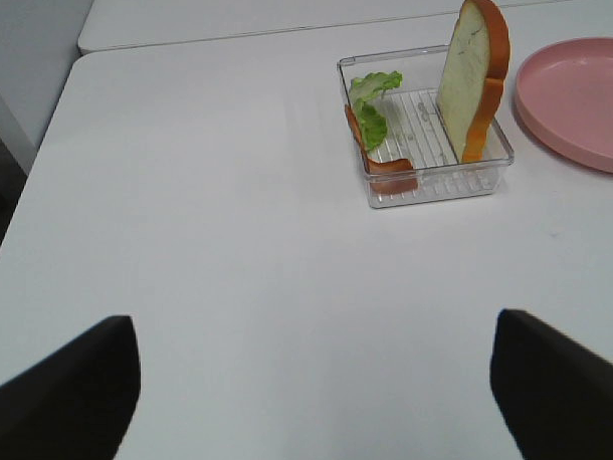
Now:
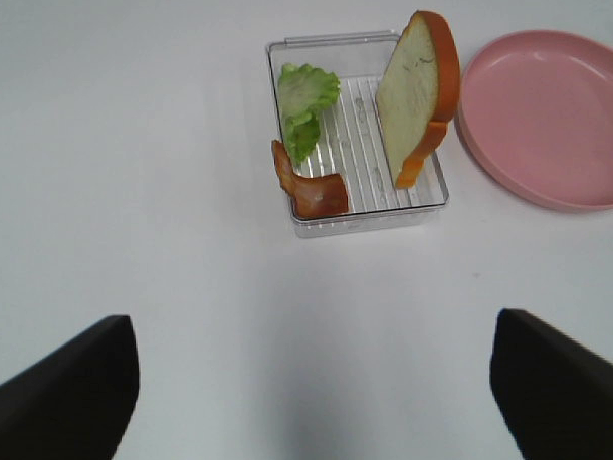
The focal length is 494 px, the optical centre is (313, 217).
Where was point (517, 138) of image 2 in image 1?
[576, 122]
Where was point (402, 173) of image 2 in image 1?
[467, 147]
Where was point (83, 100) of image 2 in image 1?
[185, 120]
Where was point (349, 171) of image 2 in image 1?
[416, 157]
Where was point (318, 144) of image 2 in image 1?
[386, 139]
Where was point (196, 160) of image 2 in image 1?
[278, 155]
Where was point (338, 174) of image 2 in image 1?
[406, 159]
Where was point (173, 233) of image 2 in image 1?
[258, 207]
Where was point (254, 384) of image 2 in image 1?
[337, 325]
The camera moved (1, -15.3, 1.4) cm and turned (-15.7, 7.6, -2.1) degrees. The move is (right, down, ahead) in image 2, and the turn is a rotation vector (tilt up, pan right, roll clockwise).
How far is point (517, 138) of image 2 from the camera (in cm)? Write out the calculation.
In image 1: (576, 122)
Lens distortion: small
Corrected for the turn = (576, 122) rotated by (15.7, -7.6, 2.1) degrees = (522, -10)
Parallax in y = -10 - 138 = -148 px
Pixels from centre = -10 - 217 = -227 px
Depth = (focal length * move down - pixels from centre * move ahead) / parallax = (494 * (-15.3) - (-227) * 1.4) / (-148) = (-7558.2 - (-317.8)) / (-148) = -7240.4 / (-148) = 48.9 cm
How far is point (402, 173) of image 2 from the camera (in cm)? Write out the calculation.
In image 1: (467, 147)
Lens distortion: small
Corrected for the turn = (467, 147) rotated by (15.7, -7.6, 2.1) degrees = (411, 9)
Parallax in y = 9 - 173 = -164 px
Pixels from centre = 9 - 217 = -208 px
Depth = (focal length * move down - pixels from centre * move ahead) / parallax = (494 * (-15.3) - (-208) * 1.4) / (-164) = (-7558.2 - (-291.2)) / (-164) = -7267 / (-164) = 44.3 cm
